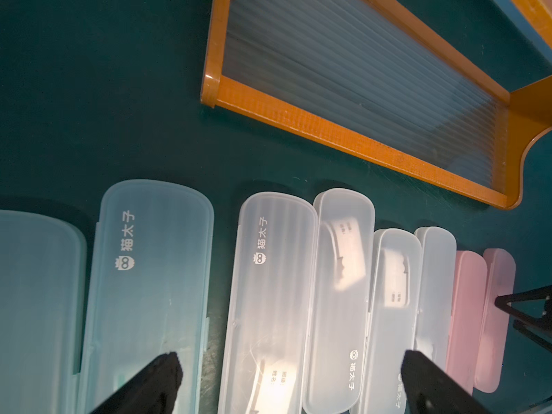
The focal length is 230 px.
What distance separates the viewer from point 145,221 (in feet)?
0.56

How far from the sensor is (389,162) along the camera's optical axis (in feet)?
0.84

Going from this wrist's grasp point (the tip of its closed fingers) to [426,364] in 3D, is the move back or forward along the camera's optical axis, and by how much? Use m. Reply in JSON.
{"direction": "back", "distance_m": 0.019}

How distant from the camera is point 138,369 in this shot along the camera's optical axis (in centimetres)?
16.2

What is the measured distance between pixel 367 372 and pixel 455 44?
0.45 m

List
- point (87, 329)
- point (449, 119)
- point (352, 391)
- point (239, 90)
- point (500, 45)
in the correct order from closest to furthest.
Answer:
point (87, 329) → point (239, 90) → point (352, 391) → point (449, 119) → point (500, 45)

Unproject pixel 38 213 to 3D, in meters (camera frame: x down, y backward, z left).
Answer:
(0.004, -0.161, 0.152)

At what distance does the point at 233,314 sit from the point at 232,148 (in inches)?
5.18

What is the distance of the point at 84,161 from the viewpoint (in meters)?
0.17

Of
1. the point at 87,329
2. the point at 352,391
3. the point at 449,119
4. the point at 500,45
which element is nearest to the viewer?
the point at 87,329

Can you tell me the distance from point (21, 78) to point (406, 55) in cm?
36.4

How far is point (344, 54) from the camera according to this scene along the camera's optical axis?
0.25 m

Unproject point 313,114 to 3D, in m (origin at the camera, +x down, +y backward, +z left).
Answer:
(-0.081, -0.220, -0.036)

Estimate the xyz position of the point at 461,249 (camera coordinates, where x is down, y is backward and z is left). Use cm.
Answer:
(6.1, -33.6, -28.8)

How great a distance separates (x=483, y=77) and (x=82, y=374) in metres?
0.56

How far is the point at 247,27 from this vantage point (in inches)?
8.42

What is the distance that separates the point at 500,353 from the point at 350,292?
343 millimetres

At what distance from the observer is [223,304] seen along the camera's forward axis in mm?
202

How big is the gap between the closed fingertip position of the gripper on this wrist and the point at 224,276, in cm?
12.1

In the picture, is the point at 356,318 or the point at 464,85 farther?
the point at 464,85

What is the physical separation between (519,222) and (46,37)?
66.9 centimetres

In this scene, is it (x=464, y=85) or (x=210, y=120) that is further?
(x=464, y=85)

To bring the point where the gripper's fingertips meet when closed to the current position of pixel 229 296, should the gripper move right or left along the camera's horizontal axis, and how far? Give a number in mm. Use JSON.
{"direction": "left", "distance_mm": 47}

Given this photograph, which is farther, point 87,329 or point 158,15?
point 158,15

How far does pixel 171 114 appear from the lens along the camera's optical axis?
19.3cm

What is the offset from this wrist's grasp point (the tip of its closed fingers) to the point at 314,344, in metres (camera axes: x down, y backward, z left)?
(0.071, -0.126, -0.031)

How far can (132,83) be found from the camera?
0.18 metres
